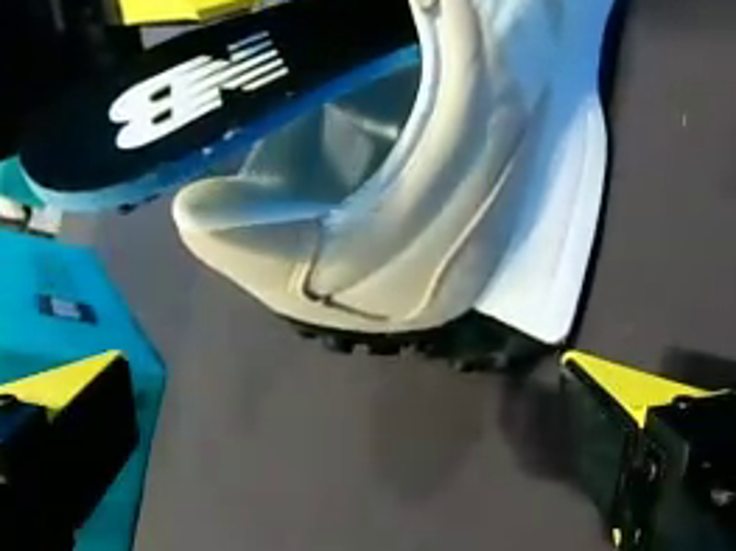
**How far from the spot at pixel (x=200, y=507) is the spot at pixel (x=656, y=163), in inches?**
13.6 in

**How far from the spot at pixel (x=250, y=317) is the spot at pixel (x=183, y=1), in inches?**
9.6 in

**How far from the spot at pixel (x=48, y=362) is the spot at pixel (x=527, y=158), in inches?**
14.3 in

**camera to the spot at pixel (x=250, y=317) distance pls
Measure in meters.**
0.355 m

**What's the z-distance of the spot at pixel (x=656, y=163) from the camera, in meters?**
0.172 m

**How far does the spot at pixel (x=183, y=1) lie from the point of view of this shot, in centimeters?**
13.1 cm

